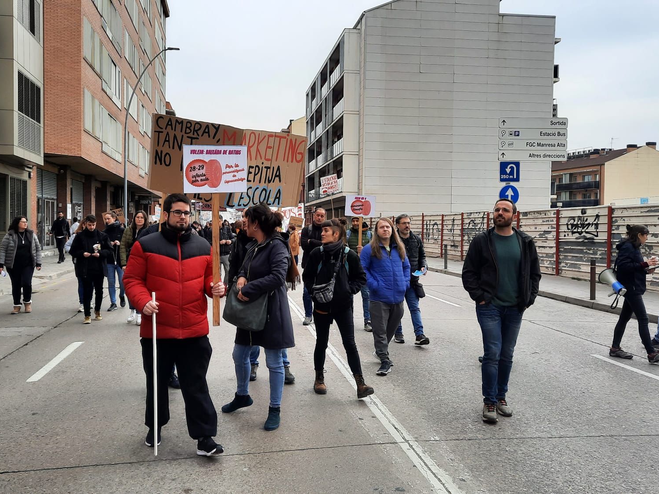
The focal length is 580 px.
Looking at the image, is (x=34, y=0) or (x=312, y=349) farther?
(x=34, y=0)

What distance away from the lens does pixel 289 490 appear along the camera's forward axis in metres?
3.49

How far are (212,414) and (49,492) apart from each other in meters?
1.08

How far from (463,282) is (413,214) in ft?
120

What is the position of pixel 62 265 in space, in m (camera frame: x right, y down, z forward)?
(-9.95, 0.70, 21.35)

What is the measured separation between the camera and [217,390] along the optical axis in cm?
563

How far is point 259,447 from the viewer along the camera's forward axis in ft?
13.8

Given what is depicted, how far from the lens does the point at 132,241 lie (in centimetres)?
901

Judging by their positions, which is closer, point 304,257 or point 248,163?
point 248,163

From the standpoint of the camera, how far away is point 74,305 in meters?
11.8

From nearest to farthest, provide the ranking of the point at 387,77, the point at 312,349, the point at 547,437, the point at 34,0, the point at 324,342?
1. the point at 547,437
2. the point at 324,342
3. the point at 312,349
4. the point at 34,0
5. the point at 387,77

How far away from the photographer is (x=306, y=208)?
218 feet

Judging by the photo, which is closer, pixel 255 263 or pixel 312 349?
pixel 255 263

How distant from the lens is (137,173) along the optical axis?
39063 millimetres

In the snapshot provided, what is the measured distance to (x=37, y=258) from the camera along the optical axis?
1072 centimetres

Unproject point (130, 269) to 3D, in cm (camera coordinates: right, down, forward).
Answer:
(-140, 16, 402)

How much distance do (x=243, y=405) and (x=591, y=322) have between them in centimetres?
801

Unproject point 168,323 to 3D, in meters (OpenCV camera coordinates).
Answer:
(-1.12, 0.53, 4.00)

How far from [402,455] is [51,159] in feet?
83.0

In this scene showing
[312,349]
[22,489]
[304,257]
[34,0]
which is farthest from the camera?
[34,0]

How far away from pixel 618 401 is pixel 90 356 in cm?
587

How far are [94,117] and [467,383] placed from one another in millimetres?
24859

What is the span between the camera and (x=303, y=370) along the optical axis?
21.3 ft
